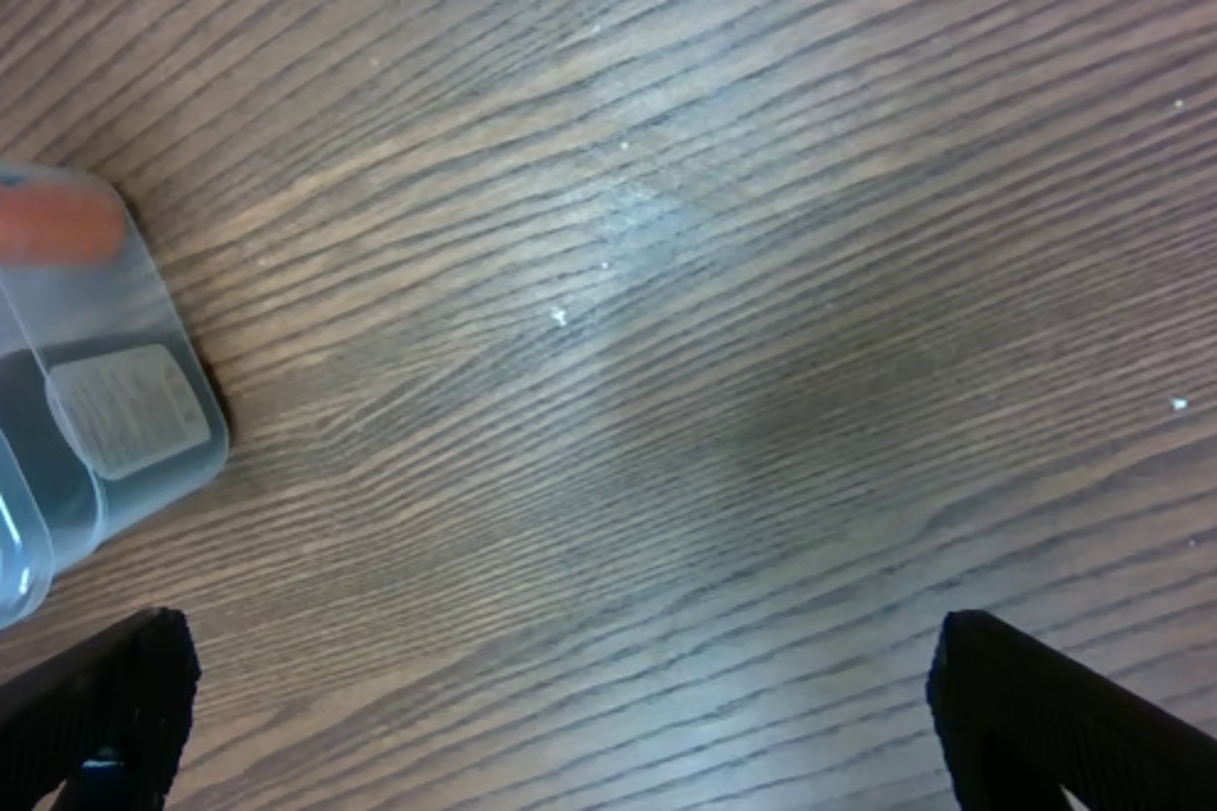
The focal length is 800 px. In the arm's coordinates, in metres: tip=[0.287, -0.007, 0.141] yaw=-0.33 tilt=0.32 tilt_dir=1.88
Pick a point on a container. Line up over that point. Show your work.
Container: at (20, 323)
Where the gripper would land: (650, 396)
Offset right in the picture: about -0.158 m
Offset up in the picture: about 0.025 m
Picture right, in the arm's axes = (cos(yaw), sin(yaw)) = (cos(-0.33), sin(-0.33)) = (0.946, -0.324)
Picture up, in the arm's axes = (-sin(yaw), cos(yaw)) = (0.324, 0.946)
Move = offset right * picture right + offset up * picture up = -0.158 * (0.946, -0.324) + 0.025 * (0.324, 0.946) = (-0.141, 0.075) m
Target = tip + move = (0.287, -0.007) + (-0.141, 0.075) = (0.146, 0.068) m
Distance to move = sqrt((-0.141)^2 + 0.075^2) = 0.160 m
Lined up to begin with (within 0.02 m)? 0.160 >= 0.02, so no
